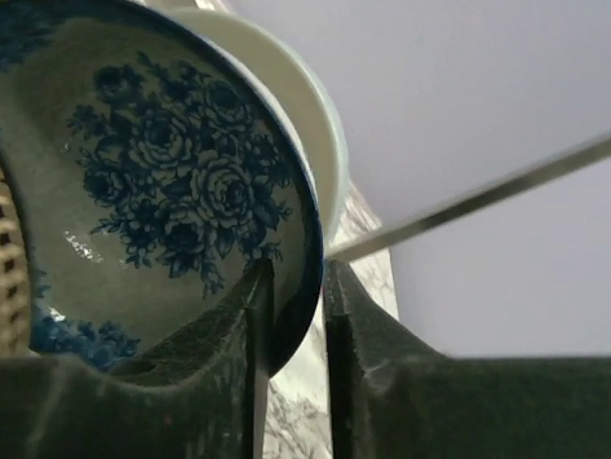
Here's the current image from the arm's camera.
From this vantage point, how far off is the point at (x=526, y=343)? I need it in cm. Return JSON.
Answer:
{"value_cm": 61.3}
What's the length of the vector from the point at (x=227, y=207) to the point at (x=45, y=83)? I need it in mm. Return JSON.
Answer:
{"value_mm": 60}
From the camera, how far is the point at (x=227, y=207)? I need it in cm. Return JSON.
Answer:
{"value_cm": 15.0}
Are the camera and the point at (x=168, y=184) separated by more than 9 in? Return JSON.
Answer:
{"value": false}
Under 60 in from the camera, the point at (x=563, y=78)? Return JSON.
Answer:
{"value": true}
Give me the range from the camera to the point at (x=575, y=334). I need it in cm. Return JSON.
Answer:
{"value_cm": 59.0}
